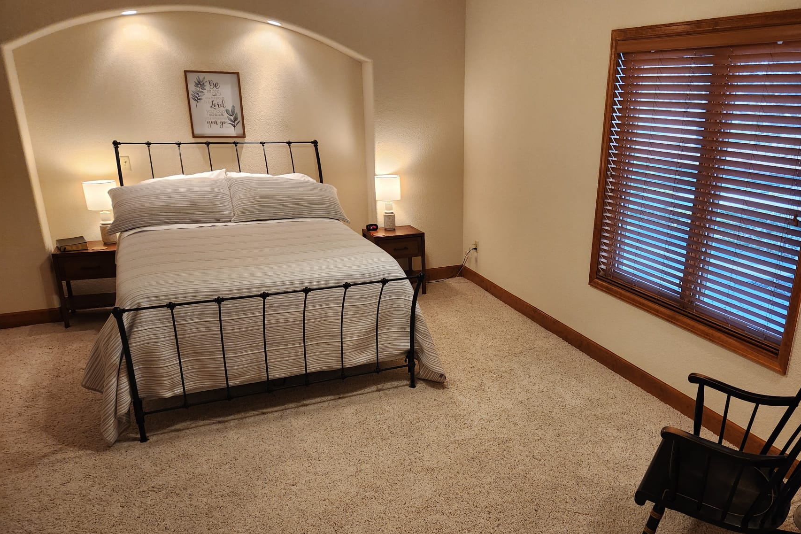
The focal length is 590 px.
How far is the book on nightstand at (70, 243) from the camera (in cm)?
422.3
